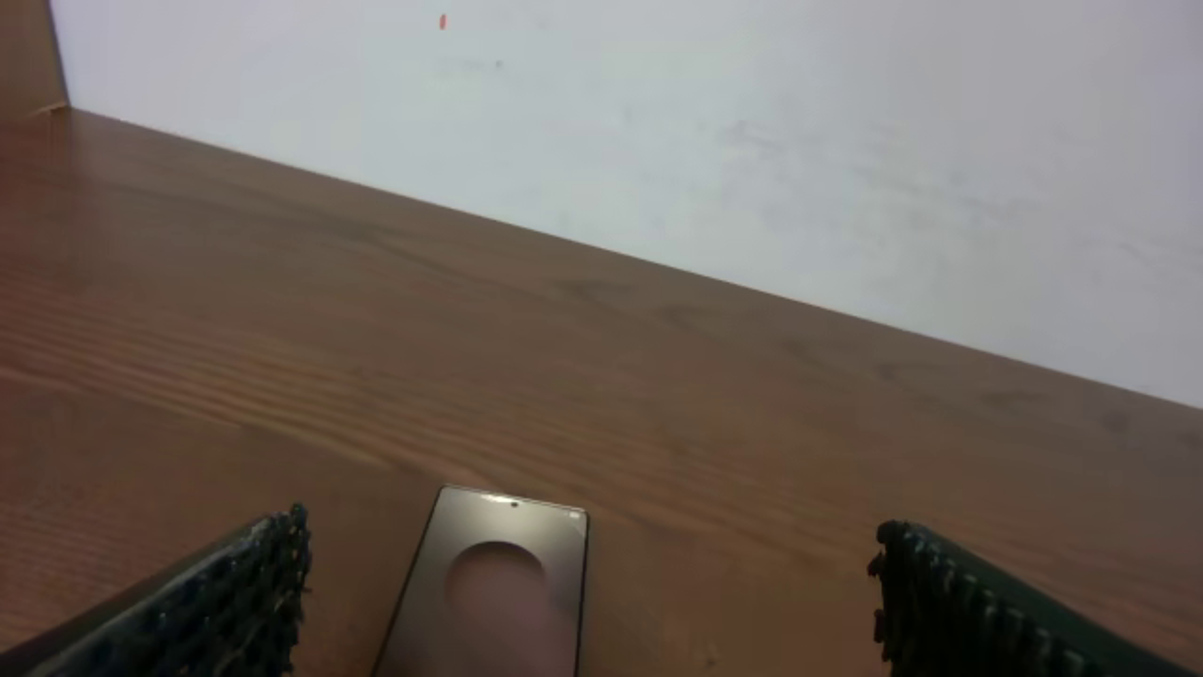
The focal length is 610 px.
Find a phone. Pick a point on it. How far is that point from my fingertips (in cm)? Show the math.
Where the fingertips would meet: pixel (599, 555), depth ≈ 9.5 cm
Phone: pixel (491, 604), depth ≈ 26.2 cm
Ahead = object depth - fingertip depth = 26.2 - 9.5 = 16.7 cm
Right of the fingertips ≈ -4.8 cm
Down from the fingertips ≈ 8.0 cm
Distance = √(ahead² + right² + down²) = √(16.7² + (-4.8)² + 8.0²) = 19.1 cm
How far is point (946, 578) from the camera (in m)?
0.077
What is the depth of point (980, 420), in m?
0.515
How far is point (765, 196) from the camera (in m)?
0.576
